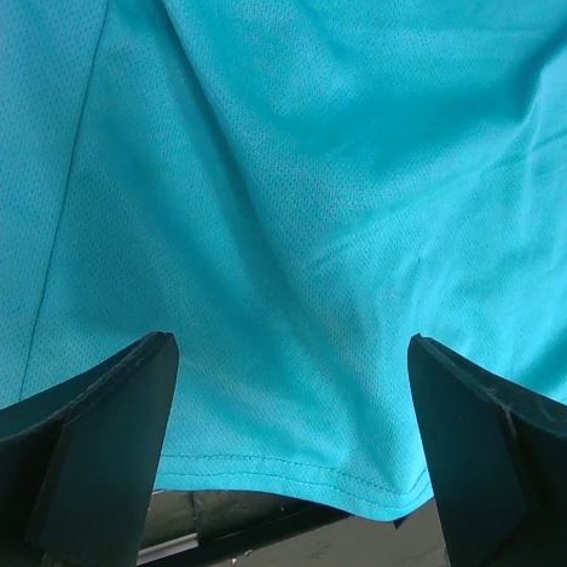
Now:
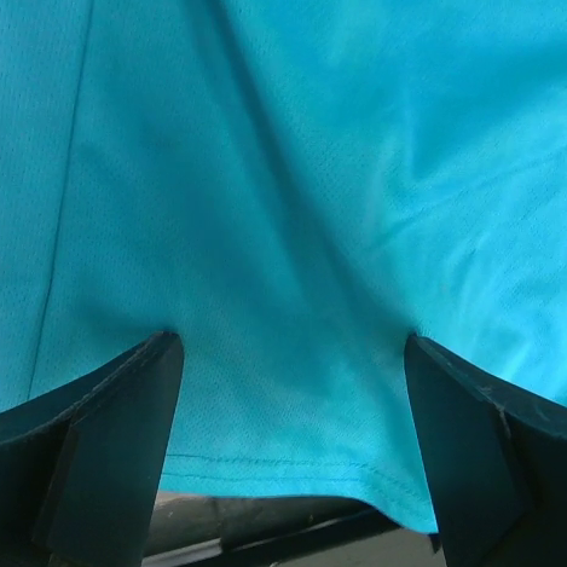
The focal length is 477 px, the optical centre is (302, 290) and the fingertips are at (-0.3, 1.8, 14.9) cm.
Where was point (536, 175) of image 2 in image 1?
[465, 193]
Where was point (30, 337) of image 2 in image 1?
[23, 344]
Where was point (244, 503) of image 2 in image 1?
[219, 495]
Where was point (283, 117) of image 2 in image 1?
[245, 152]
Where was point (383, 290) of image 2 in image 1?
[340, 296]
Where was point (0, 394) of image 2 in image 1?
out of view
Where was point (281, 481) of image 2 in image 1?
[252, 477]
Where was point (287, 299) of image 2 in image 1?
[251, 308]
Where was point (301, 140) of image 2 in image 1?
[261, 170]
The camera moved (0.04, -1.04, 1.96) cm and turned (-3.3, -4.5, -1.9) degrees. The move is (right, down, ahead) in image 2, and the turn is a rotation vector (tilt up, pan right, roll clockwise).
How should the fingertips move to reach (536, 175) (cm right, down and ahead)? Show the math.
In image 1: (465, 193)
Lens distortion: small
Corrected for the turn = (465, 193) rotated by (3.3, 4.5, 1.9) degrees = (514, 167)
Shift in x = 514 - 536 = -22 px
Pixels from centre = 514 - 302 = 212 px
Depth = (focal length * move right - pixels from centre * move ahead) / shift = (477 * 0.04 - 212 * 1.96) / (-22) = (19.08 - 415.52) / (-22) = -396.44 / (-22) = 18.0 cm
Right of the camera = (x - centre x) * depth / focal length = (536 - 302) * 18.0 / 477 = 8.8 cm
Down from the camera = (y - centre y) * depth / focal length = (175 - 290) * 18.0 / 477 = -4.3 cm
From the fingertips = (right, down, depth) - fingertips = (8.8, -4.3, 18.0) - (-0.3, 1.8, 14.9) = (9.1, -6.1, 3.1) cm
If I closed now, would that point be between the fingertips? no
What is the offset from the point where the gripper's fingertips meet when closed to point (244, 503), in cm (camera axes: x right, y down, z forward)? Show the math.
In image 1: (219, 495)
Lens distortion: small
Corrected for the turn = (219, 495) rotated by (3.3, 4.5, 1.9) degrees = (253, 459)
Shift in y = 459 - 503 = -44 px
Pixels from centre = 459 - 290 = 169 px
Depth = (focal length * move down - pixels from centre * move ahead) / shift = (477 * (-1.04) - 169 * 1.96) / (-44) = (-496.08 - 331.24) / (-44) = -827.32 / (-44) = 18.8 cm
Right of the camera = (x - centre x) * depth / focal length = (244 - 302) * 18.8 / 477 = -2.3 cm
Down from the camera = (y - centre y) * depth / focal length = (503 - 290) * 18.8 / 477 = 8.4 cm
From the fingertips = (right, down, depth) - fingertips = (-2.3, 8.4, 18.8) - (-0.3, 1.8, 14.9) = (-2.0, 6.6, 3.9) cm
If I closed now, would that point be between the fingertips? no
